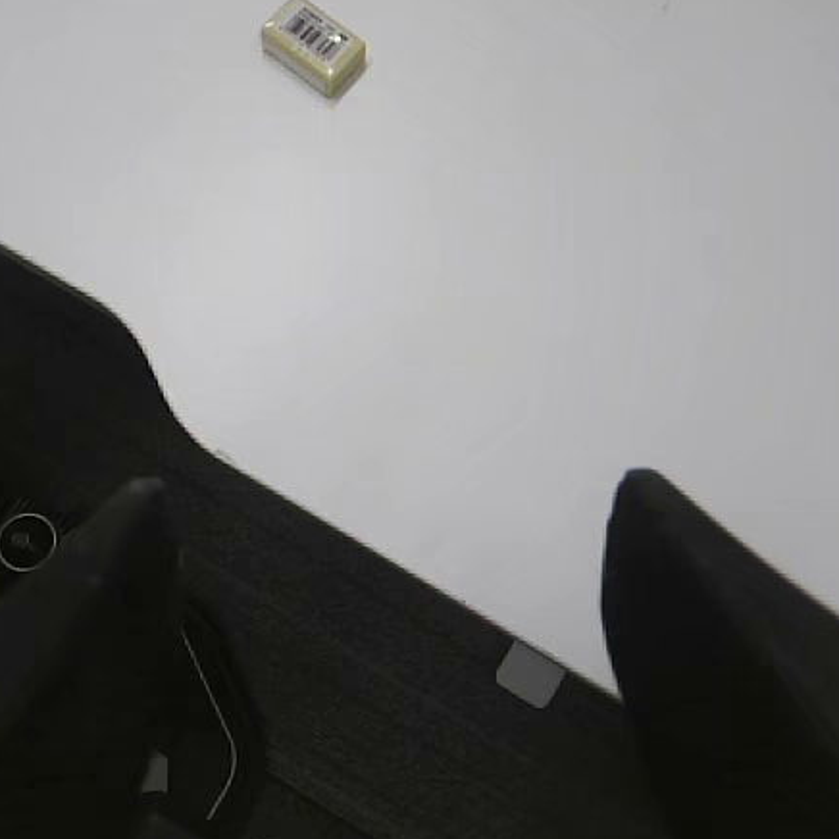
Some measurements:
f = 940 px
Prompt: Where along the depth axis is the yellow eraser, counting from the camera, in inches? Roughly is fine. Number only.
Response: 13

Prompt: Before grasping the yellow eraser, does the gripper need to go left?
Response: Yep.

